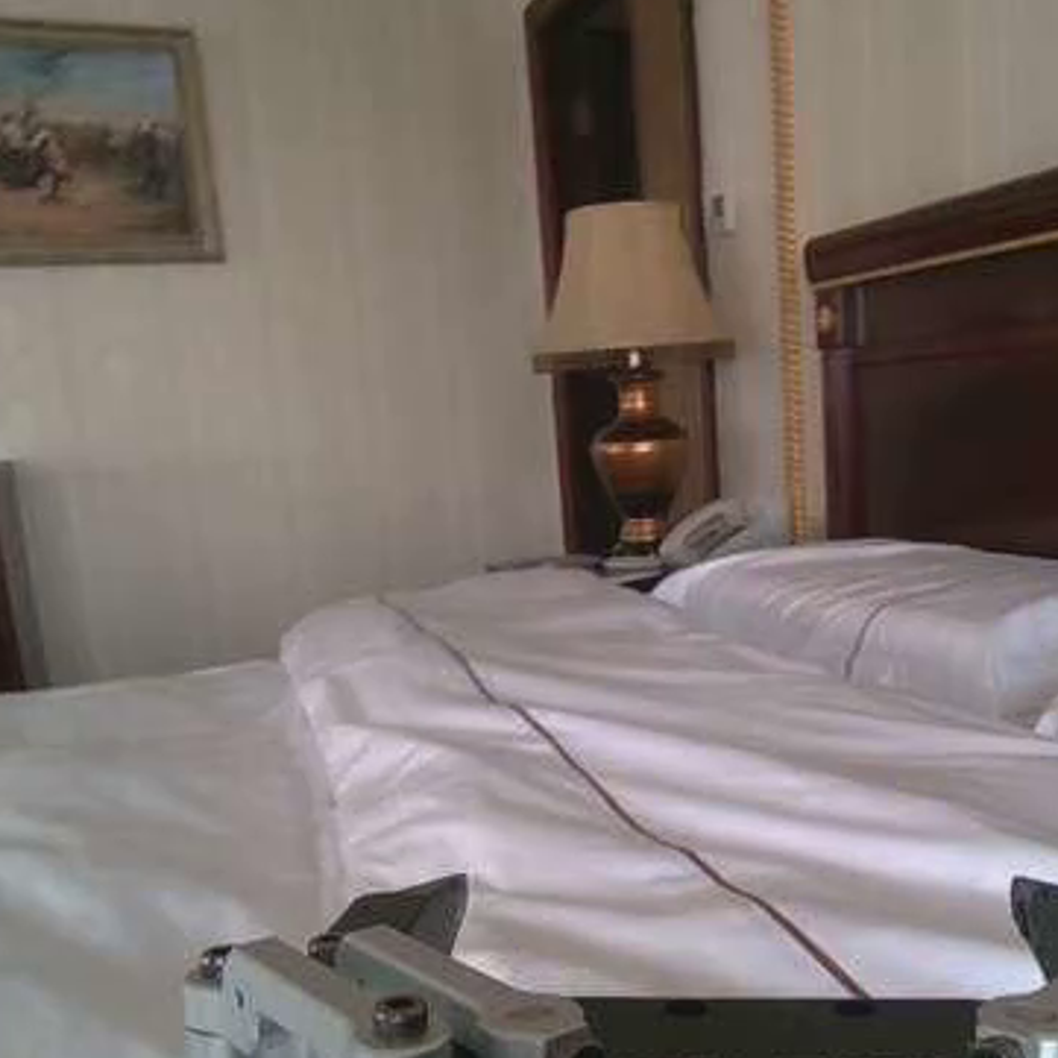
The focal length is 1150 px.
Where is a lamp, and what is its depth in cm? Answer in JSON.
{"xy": [631, 303], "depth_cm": 232.0}
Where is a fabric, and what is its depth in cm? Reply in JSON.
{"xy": [983, 634], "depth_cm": 123.8}
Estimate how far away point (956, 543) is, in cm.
184.3
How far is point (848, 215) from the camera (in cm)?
205.4
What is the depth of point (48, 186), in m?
3.052
